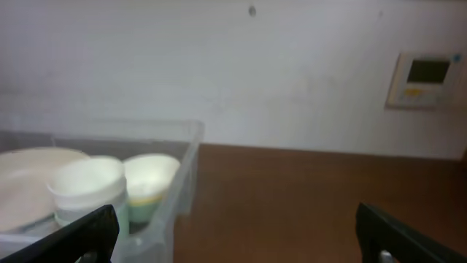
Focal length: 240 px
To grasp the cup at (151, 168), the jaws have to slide left.
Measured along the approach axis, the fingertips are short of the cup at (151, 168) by 27.8 cm.
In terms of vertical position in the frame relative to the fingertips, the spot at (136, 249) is further down.
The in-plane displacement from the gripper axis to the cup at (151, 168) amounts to 14.3 cm left and 16.2 cm down.
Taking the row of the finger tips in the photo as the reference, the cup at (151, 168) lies above it.
